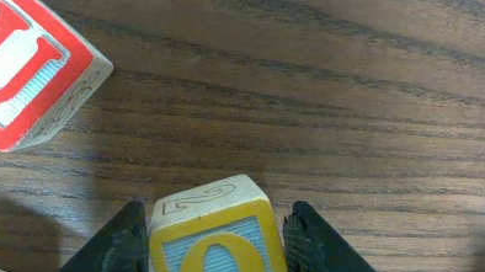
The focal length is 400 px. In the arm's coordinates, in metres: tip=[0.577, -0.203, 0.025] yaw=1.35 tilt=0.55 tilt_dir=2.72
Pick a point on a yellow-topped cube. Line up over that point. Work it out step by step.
Yellow-topped cube: at (217, 255)
Spot straight below the gripper: (208, 225)
Gap right in the image ≈ 0.001 m
Gap up in the image ≈ -0.005 m
Image right, in the arm's axes = (cos(yaw), sin(yaw)) = (cos(1.35), sin(1.35)) = (0.219, 0.976)
Image up, in the arm's axes = (-sin(yaw), cos(yaw)) = (-0.976, 0.219)
Move = gap right · image right + gap up · image up = 0.001 · (0.219, 0.976) + (-0.005) · (-0.976, 0.219) = (0.005, 0.000) m
Target = tip + move = (0.577, -0.203) + (0.005, 0.000) = (0.582, -0.203) m
Length of the move = √(0.005² + 0.000²) = 0.005 m
Lined up before moving (within 0.02 m)? 0.005 < 0.02, so yes
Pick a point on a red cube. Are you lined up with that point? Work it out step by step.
Red cube: at (6, 64)
Spot straight below the gripper: (208, 225)
Gap right in the image ≈ -0.046 m
Gap up in the image ≈ 0.037 m
Image right, in the arm's axes = (cos(yaw), sin(yaw)) = (cos(1.35), sin(1.35)) = (0.219, 0.976)
Image up, in the arm's axes = (-sin(yaw), cos(yaw)) = (-0.976, 0.219)
Move = gap right · image right + gap up · image up = -0.046 · (0.219, 0.976) + 0.037 · (-0.976, 0.219) = (-0.046, -0.037) m
Target = tip + move = (0.577, -0.203) + (-0.046, -0.037) = (0.531, -0.240) m
Length of the move = √((-0.046)² + (-0.037)²) = 0.059 m
Lined up (within 0.02 m)? 0.059 ≥ 0.02, so no
